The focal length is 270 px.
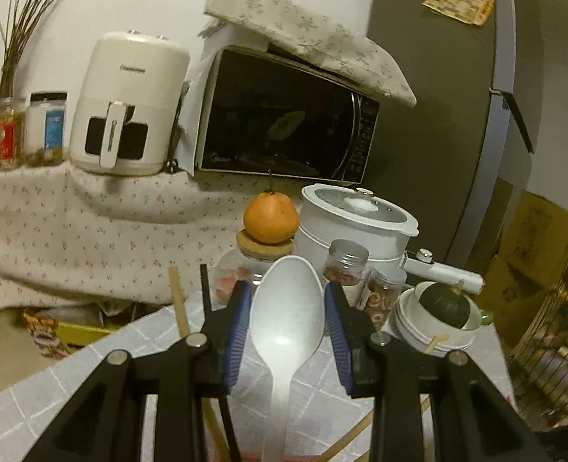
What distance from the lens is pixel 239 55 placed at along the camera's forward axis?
1.345 ft

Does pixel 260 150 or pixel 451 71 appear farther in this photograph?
pixel 451 71

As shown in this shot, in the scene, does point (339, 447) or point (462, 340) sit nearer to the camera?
point (339, 447)

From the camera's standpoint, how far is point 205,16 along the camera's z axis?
57.3 cm

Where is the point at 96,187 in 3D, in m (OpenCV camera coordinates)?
(-0.361, -0.081, 0.418)

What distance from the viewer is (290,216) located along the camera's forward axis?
36.4 centimetres

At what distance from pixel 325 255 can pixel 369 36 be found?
940mm

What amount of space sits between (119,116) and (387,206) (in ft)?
1.792

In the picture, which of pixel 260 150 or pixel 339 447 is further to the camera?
pixel 260 150

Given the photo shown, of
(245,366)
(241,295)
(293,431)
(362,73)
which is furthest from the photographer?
(362,73)

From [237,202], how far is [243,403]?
1.395ft

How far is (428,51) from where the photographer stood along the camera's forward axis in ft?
2.048

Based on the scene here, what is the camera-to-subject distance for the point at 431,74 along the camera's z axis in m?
0.637

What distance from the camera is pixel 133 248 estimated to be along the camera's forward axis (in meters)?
0.502

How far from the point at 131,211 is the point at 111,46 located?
0.340 meters

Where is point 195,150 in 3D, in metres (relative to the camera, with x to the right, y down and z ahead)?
(-0.171, -0.155, 0.478)

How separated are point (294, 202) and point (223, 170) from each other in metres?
0.216

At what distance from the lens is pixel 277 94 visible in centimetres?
48.2

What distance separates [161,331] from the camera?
32.6 centimetres

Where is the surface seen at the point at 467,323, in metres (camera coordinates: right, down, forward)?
(0.321, 0.166, 0.366)

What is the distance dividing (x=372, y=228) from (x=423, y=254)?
0.167m

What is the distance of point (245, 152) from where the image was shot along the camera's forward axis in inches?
20.01

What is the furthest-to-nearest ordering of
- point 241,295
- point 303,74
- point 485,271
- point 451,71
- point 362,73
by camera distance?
point 485,271 > point 451,71 > point 362,73 > point 303,74 > point 241,295
